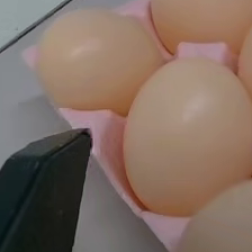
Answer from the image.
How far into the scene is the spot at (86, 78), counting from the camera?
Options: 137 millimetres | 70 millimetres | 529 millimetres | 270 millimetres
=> 137 millimetres
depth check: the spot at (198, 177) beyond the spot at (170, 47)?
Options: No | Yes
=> No
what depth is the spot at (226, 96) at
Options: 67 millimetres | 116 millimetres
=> 116 millimetres
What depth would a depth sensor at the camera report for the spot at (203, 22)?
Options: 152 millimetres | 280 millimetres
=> 152 millimetres
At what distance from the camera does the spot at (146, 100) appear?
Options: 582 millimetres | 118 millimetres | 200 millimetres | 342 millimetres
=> 118 millimetres
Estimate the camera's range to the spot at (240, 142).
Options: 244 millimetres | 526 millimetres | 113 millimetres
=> 113 millimetres
